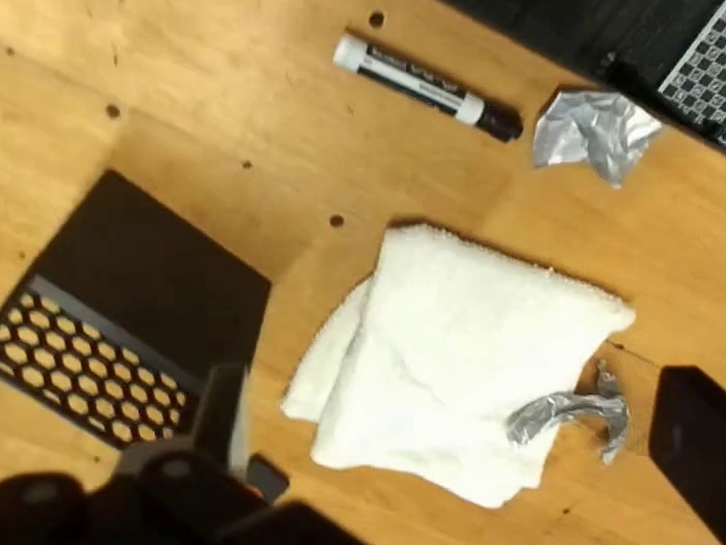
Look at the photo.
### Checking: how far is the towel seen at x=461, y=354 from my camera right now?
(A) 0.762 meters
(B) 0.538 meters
(B)

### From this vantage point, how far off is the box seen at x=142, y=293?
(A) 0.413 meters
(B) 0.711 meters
(A)

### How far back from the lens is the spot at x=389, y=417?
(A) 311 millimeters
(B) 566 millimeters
(B)

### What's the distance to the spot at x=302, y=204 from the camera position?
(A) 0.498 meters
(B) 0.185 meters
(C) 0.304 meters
(A)

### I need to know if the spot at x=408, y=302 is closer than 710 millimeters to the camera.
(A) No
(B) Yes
(B)

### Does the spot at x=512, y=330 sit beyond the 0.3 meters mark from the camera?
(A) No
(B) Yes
(B)

